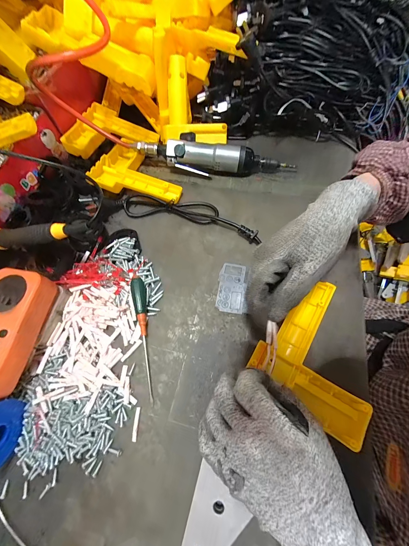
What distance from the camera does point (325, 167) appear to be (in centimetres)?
41.2

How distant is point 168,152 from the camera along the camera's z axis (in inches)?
14.62

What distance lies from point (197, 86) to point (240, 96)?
0.095 m

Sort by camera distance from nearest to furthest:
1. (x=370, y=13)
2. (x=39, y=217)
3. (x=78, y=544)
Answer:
(x=78, y=544) → (x=39, y=217) → (x=370, y=13)

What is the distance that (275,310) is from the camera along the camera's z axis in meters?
0.221

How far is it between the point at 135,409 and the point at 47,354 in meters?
0.123

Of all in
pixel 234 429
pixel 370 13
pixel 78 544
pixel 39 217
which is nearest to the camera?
pixel 234 429

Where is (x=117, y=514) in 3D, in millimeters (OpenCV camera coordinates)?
(-80, 223, 211)

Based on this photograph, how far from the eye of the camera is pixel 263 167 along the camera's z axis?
382 mm

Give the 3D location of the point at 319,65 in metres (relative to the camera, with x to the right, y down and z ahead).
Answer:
(0.188, -0.339, 0.372)

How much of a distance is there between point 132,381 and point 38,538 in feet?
0.475

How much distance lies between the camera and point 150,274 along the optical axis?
0.314 meters

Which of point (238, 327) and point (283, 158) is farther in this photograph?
point (283, 158)

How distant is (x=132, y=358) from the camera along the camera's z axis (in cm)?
27.2

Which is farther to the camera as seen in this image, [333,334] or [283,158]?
[283,158]

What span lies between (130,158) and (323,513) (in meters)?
0.502

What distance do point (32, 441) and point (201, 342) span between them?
200 millimetres

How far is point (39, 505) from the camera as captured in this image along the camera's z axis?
0.709ft

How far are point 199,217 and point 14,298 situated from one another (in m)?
0.248

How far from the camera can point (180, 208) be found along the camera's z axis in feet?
1.155

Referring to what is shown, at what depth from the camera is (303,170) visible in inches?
16.70

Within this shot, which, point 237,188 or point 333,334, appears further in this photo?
point 237,188

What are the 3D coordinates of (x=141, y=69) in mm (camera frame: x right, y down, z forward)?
(-100, -322, 360)
